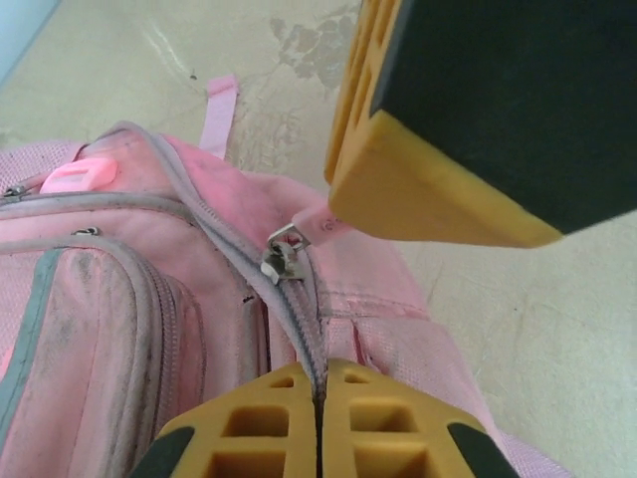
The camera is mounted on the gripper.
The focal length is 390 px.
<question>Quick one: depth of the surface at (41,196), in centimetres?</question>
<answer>The depth is 20.3 centimetres.</answer>
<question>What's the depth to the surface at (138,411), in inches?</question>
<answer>Looks like 5.3 inches.</answer>
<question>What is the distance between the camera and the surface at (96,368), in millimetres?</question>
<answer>Estimated at 146 millimetres.</answer>
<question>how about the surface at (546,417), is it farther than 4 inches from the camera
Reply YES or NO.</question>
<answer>YES</answer>
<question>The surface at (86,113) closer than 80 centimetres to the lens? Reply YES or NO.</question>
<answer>YES</answer>
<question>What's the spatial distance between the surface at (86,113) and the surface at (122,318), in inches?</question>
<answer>Roughly 11.7 inches in a straight line.</answer>
